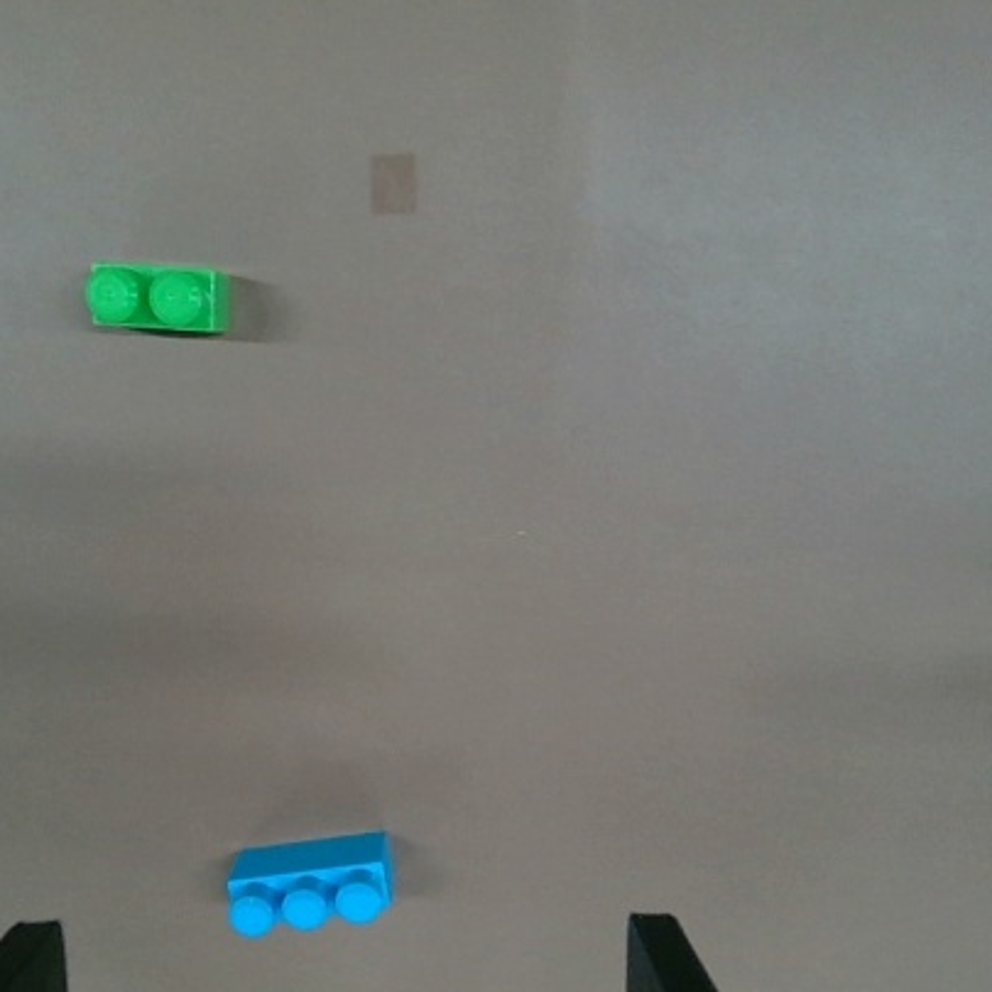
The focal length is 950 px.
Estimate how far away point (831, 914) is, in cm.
60.2
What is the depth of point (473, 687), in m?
0.570
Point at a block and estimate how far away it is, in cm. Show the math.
Pixel: (309, 883)
Endpoints: (229, 894), (392, 876)
Size in pixels = sqrt((392 - 229)^2 + (894 - 876)^2) = 164 px
Real size: about 9.9 cm
Depth = focal length * real size / size in pixels = 950 * 9.9 / 164 = 57.3 cm
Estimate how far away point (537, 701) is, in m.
0.571
